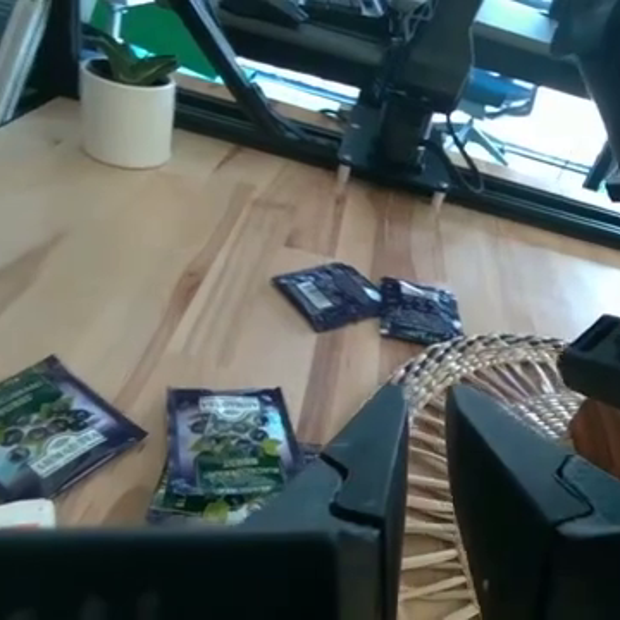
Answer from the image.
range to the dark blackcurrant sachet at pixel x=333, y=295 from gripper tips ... 31.5 cm
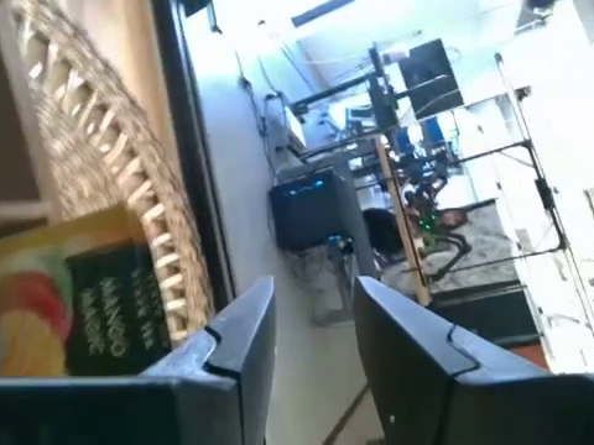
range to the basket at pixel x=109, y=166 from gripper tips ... 18.7 cm
